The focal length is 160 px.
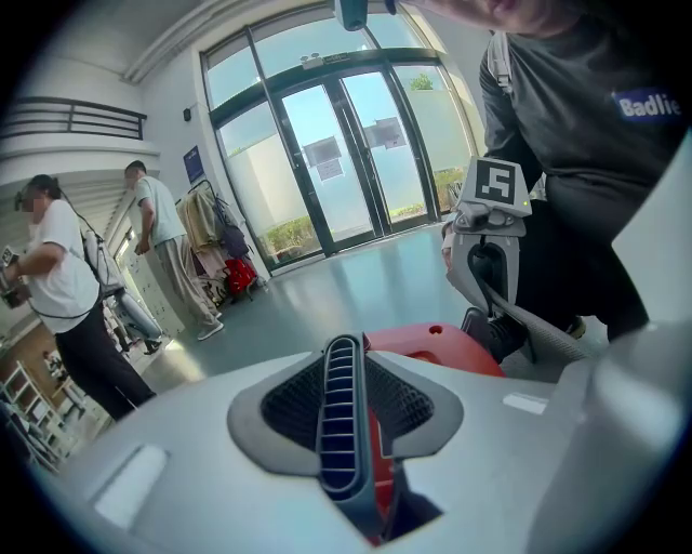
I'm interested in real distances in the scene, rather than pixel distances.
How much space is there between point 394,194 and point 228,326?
7.960 ft

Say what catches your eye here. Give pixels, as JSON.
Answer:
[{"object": "ribbed bar", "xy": [340, 417]}]

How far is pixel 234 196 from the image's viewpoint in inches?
72.41

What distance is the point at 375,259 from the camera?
1.699 m

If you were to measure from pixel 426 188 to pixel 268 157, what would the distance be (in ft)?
6.946

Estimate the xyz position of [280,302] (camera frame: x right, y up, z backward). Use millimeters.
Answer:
(-621, -262, -1480)

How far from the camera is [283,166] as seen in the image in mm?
1804

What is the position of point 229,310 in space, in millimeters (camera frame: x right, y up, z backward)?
(-1365, -413, -1667)

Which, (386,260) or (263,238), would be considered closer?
(386,260)

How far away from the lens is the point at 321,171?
184.2 centimetres

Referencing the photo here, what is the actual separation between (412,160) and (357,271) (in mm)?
1647

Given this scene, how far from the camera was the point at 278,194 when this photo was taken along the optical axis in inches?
76.63

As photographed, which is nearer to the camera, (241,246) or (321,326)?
(321,326)

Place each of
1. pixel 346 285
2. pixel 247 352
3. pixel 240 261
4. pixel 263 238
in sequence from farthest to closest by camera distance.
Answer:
pixel 263 238, pixel 240 261, pixel 346 285, pixel 247 352

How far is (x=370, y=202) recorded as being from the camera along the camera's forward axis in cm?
201.4

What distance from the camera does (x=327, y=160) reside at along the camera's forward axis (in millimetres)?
1789

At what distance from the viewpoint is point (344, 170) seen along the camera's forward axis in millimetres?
1845

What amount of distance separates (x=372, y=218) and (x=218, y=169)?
7.010 feet
